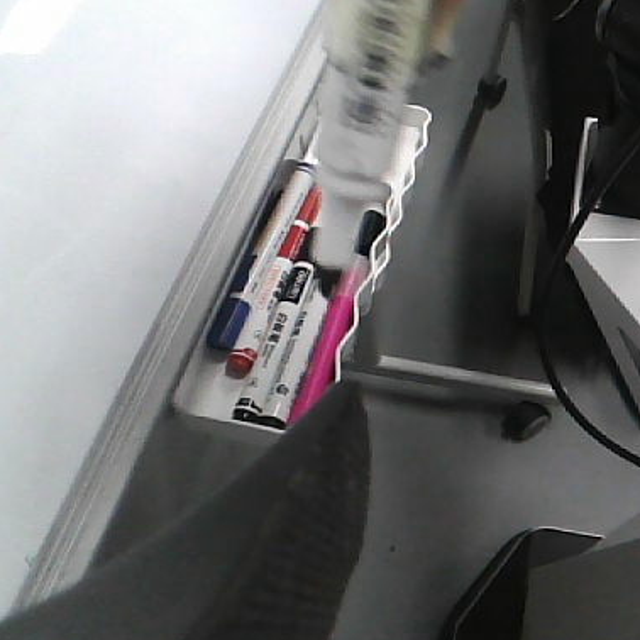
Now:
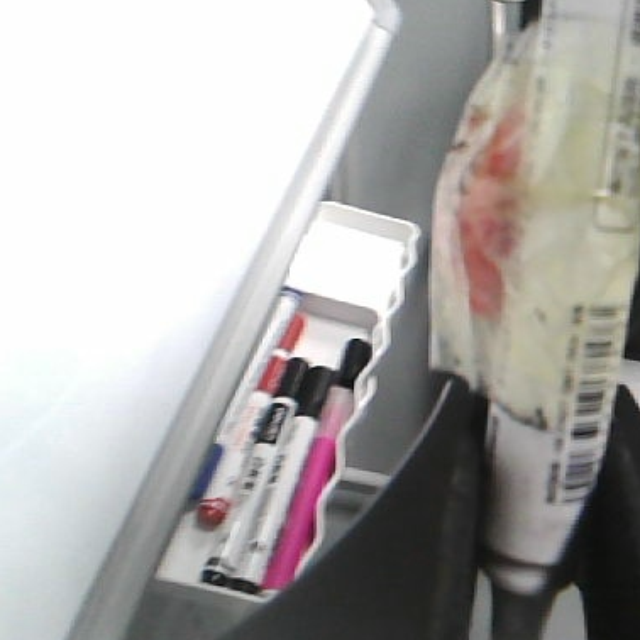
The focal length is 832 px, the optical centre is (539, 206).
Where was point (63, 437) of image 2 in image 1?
[87, 260]
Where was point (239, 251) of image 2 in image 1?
[245, 110]
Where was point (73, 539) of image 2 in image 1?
[102, 347]
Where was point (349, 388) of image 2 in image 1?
[366, 255]
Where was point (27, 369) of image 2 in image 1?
[50, 199]
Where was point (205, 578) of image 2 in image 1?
[237, 415]
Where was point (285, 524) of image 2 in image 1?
[307, 370]
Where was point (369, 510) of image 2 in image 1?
on the gripper
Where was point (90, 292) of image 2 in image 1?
[104, 135]
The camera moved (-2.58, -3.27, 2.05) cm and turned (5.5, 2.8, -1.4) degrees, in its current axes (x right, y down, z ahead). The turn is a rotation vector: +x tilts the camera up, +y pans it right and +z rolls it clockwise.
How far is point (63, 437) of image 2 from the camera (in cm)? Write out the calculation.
In image 1: (87, 260)
Lens distortion: small
Corrected for the turn = (87, 260) rotated by (-5.5, -2.8, 1.4) degrees = (25, 332)
Disparity in y = 332 - 437 = -105 px
Pixels from centre = 332 - 206 = 126 px
Depth = (focal length * move down - pixels from centre * move ahead) / disparity = (832 * (-3.27) - 126 * 2.05) / (-105) = (-2720.64 - 258.3) / (-105) = -2978.94 / (-105) = 28.4 cm
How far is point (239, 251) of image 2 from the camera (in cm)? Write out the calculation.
In image 1: (245, 110)
Lens distortion: small
Corrected for the turn = (245, 110) rotated by (-5.5, -2.8, 1.4) degrees = (202, 182)
Disparity in y = 182 - 251 = -69 px
Pixels from centre = 182 - 206 = -24 px
Depth = (focal length * move down - pixels from centre * move ahead) / disparity = (832 * (-3.27) - (-24) * 2.05) / (-69) = (-2720.64 - (-49.2)) / (-69) = -2671.44 / (-69) = 38.7 cm
